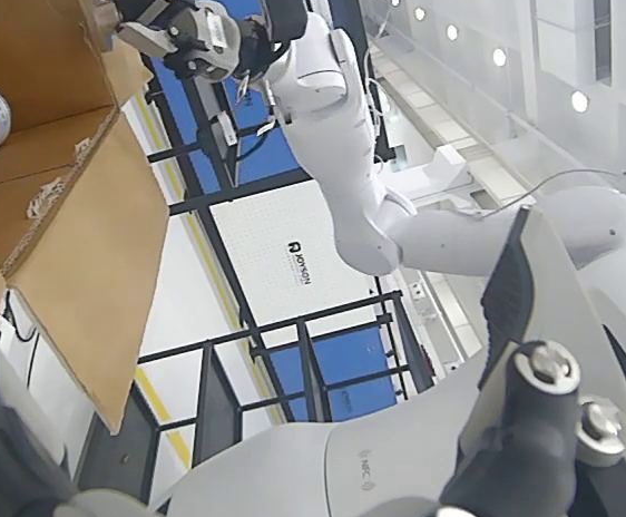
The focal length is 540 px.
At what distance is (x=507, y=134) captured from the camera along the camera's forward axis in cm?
609.7

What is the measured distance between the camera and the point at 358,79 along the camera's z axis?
619 mm

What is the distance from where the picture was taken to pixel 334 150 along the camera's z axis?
66.1 cm

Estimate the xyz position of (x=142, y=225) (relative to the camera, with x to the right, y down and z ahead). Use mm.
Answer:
(-152, -29, 465)

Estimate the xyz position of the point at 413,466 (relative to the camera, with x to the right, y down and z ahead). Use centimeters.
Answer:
(8.5, 17.6, 48.8)

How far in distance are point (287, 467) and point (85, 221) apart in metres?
0.319

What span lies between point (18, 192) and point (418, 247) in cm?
54.0

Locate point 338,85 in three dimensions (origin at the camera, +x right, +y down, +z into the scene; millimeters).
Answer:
(29, -192, 581)

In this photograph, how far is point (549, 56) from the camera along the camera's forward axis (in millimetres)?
5343

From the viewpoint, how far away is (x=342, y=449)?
540 mm

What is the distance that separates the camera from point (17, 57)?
462 mm

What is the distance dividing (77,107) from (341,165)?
1.073 ft

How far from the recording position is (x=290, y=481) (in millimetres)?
524

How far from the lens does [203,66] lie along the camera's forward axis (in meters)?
0.476

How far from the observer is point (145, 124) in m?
3.107
